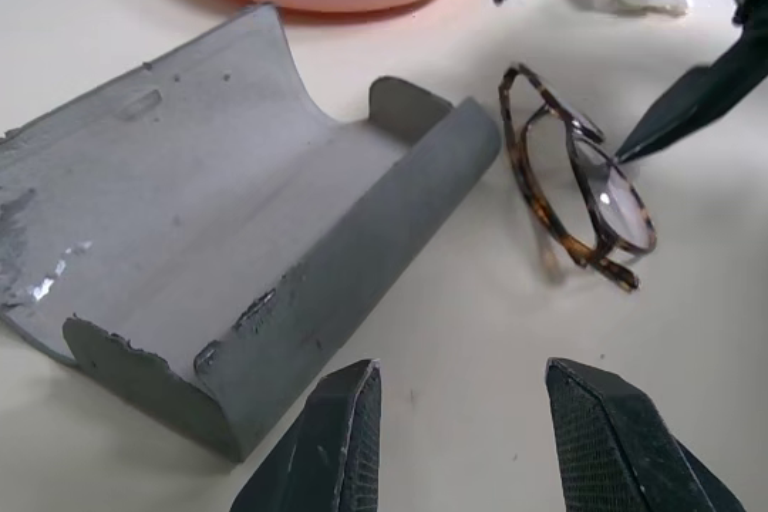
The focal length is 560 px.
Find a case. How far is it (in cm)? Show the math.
Position in the image: (201, 256)
Opposite edges: (91, 90), (365, 316)
Size in the image = √((365 - 91)² + (316 - 90)²) = 355 px
Physical size ≈ 10.9 cm
Depth = focal length × physical size / size in the image = 560 × 10.9 / 355 = 17.2 cm
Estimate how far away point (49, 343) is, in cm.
16.0
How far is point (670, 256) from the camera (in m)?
0.204
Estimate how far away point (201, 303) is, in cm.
17.5
